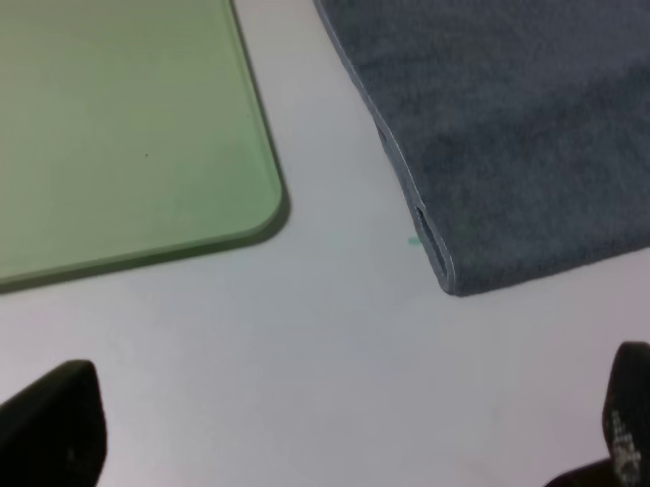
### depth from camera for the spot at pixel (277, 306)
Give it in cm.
39.0 cm

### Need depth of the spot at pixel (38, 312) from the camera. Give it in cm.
37.9 cm

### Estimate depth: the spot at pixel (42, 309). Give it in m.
0.380 m

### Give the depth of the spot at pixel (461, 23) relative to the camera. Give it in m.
0.509 m

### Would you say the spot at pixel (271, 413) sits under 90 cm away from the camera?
yes

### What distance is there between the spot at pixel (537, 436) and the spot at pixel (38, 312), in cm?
30.4 cm

